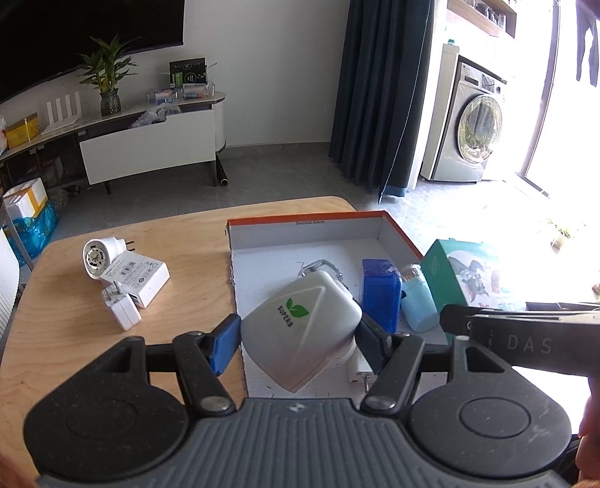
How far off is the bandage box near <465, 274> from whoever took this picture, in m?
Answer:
The camera is 0.169 m from the bandage box near <465, 274>.
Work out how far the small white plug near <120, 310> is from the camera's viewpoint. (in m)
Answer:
It's roughly 0.251 m from the lens.
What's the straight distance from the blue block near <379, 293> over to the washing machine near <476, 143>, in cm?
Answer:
Around 194.4 cm.
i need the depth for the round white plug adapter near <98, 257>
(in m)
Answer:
Approximately 0.305 m.
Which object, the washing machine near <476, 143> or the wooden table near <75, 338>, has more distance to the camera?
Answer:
The more distant is the washing machine.
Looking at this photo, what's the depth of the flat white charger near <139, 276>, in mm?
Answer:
About 299 mm from the camera.
